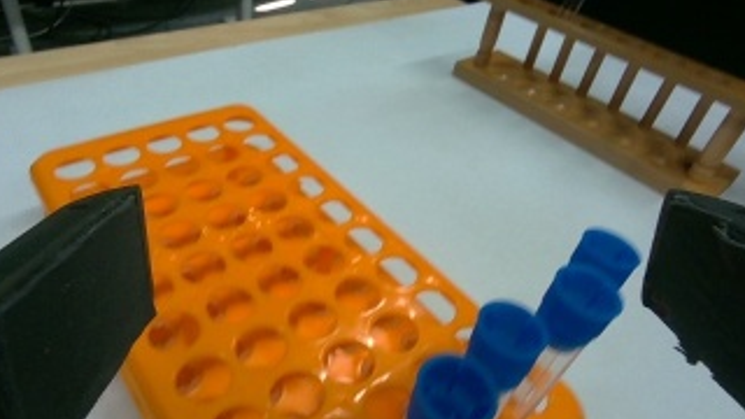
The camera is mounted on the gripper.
Prompt: Sorting the image centre and the wooden rack at (622, 138) by x ascending, which comes first, the object or the centre?
Response: the centre

Prompt: Would a gripper nudging the blue screw cap at (580, 308) straight to the image's vertical midline push it left or right?
Response: left

Prompt: Is the blue screw cap at (580, 308) lost if only the right half of the frame is kept?
Response: no

